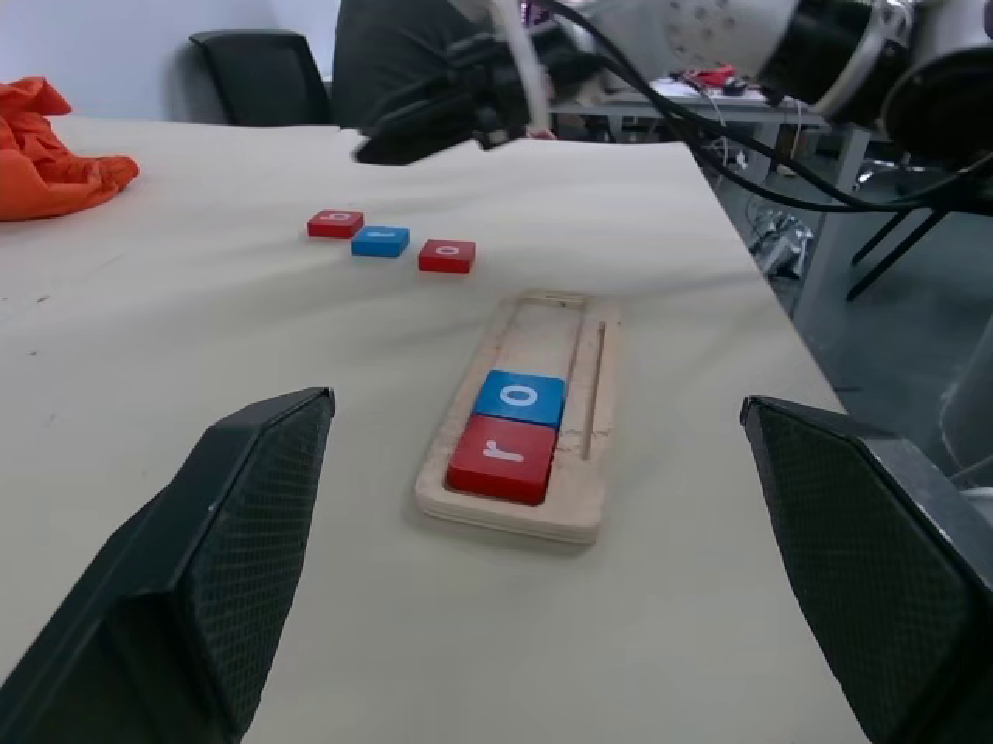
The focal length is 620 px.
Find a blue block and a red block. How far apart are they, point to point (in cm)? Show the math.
Blue block: at (529, 399), depth ≈ 21.4 cm
Red block: at (501, 461), depth ≈ 18.6 cm
Offset across the image ≈ 2.0 cm
Depth offset = 21.4 - 18.6 = 2.8 cm
Distance = √(offset across the image² + depth offset²) = √(2.0² + 2.8²) = 3.4 cm
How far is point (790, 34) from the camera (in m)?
0.288
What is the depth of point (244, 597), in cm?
6.7
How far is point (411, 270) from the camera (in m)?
0.339
